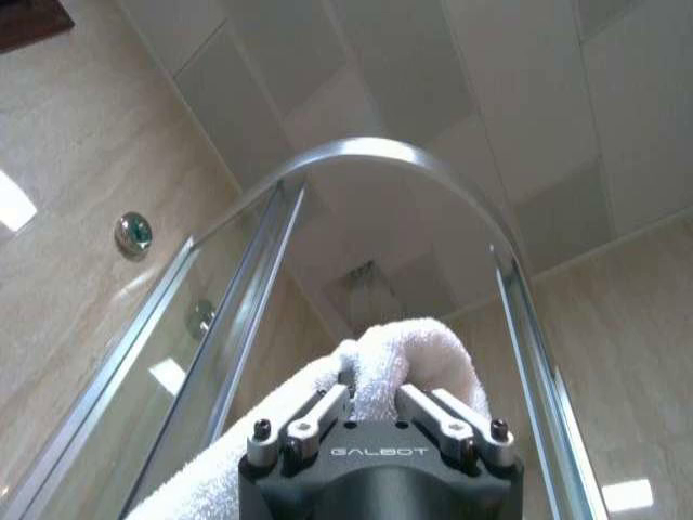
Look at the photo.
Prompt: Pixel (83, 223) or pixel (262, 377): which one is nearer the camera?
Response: pixel (83, 223)

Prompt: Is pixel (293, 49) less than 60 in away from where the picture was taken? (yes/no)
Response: yes

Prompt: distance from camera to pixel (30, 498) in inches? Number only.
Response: 24.1

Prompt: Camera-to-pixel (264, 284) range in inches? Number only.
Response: 26.7

